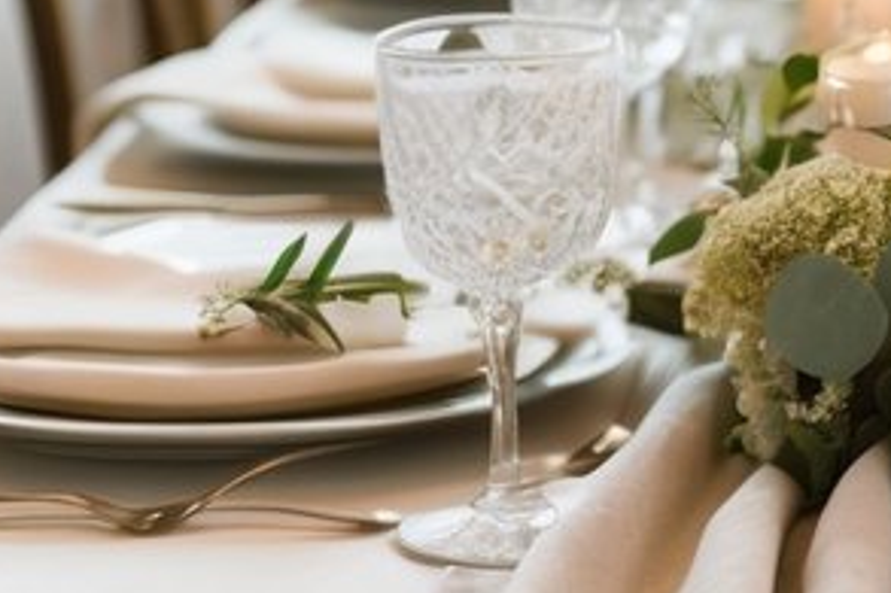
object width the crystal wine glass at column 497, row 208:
0.07 meters
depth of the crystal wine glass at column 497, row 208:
1.84 meters
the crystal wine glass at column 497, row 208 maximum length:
0.18 meters
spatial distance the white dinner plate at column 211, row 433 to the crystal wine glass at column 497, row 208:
0.19 meters
